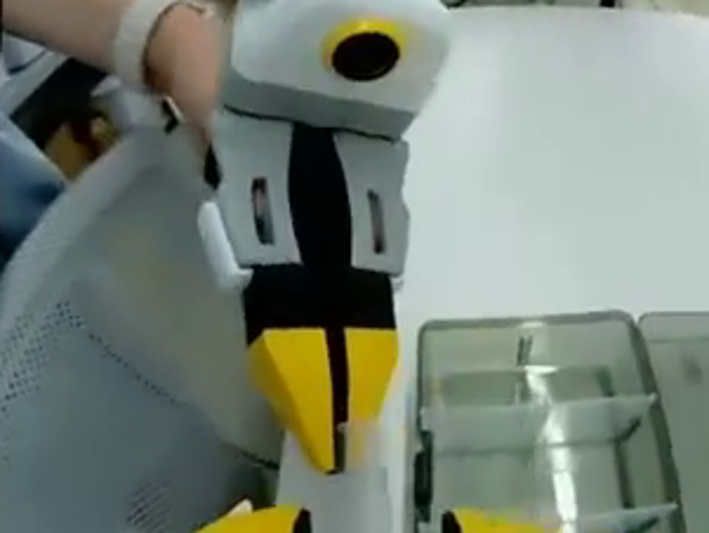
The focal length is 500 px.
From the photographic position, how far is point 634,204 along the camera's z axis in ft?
1.144

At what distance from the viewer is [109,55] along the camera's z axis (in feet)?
0.851

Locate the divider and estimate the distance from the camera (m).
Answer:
(335, 501), 0.244 m

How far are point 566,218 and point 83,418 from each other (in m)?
0.346

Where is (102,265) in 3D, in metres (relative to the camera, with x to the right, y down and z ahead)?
(-0.135, -0.002, 0.244)

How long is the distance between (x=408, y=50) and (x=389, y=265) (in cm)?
7.6

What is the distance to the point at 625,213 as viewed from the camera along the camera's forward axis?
34.4cm

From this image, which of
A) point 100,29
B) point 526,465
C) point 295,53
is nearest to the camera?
point 295,53

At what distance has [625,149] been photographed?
0.396 metres

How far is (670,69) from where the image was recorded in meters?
0.494

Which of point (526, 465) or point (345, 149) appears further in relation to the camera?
point (526, 465)

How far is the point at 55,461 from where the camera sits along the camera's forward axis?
200 millimetres

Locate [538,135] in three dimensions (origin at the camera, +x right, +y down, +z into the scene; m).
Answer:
(0.169, -0.123, 0.429)

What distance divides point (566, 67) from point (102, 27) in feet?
1.602

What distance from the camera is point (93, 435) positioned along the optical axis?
8.86 inches

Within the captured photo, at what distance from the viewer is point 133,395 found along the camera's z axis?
0.254 metres

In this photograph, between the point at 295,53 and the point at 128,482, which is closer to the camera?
the point at 295,53

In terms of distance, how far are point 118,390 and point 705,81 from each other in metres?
0.666
